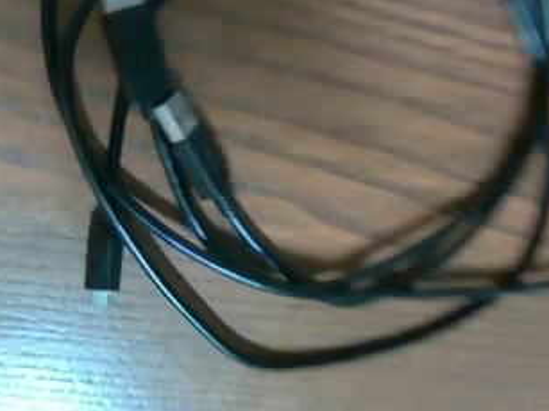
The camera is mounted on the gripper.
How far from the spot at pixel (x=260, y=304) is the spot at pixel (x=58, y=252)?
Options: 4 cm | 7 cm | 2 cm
7 cm
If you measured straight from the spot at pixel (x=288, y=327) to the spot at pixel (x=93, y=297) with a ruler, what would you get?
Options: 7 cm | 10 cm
7 cm
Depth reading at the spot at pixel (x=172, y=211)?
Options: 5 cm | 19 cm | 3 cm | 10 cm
19 cm
